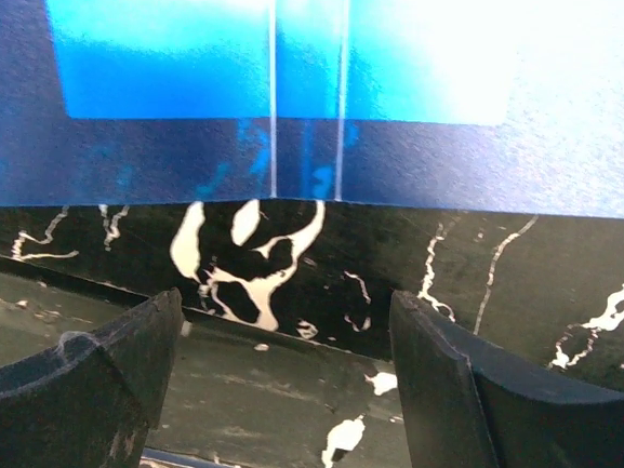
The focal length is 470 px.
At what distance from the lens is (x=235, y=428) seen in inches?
6.86

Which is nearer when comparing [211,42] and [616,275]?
[211,42]

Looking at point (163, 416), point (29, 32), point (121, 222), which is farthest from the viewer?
point (163, 416)

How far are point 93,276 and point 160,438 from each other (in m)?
0.072

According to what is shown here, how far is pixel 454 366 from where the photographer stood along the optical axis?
0.087m

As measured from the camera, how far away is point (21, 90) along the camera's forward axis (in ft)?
0.406

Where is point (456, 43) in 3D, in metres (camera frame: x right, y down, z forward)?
(0.037, -0.048, 0.121)

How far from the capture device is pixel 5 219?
138 millimetres

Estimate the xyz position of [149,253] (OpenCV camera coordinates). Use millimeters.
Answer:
(-50, 6, 144)

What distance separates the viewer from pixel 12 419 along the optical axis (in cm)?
6.2

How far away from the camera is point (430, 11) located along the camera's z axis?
11.8cm

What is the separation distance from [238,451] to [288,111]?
130mm

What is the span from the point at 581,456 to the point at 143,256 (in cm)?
12.5

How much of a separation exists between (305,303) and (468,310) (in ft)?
0.177

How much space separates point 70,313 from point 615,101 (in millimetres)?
176

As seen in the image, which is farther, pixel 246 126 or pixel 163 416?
pixel 163 416

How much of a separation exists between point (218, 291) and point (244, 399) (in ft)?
0.153

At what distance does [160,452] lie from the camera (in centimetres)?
17.7

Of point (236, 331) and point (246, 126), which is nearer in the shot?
point (246, 126)

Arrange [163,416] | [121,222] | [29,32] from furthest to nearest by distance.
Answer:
[163,416] → [121,222] → [29,32]

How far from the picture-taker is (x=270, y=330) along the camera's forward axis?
0.156 m

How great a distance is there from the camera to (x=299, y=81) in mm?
124

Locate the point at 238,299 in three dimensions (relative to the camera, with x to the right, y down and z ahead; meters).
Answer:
(-0.024, 0.021, 0.151)
